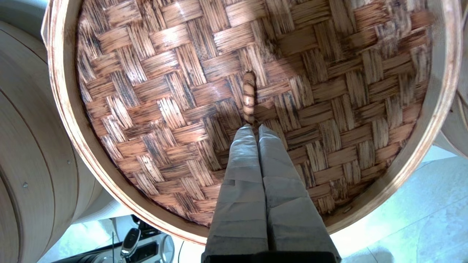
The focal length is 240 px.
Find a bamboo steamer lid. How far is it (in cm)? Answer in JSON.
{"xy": [338, 55], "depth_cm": 15.5}
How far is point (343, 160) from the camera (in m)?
0.183
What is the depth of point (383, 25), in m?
0.151
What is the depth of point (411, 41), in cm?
15.7
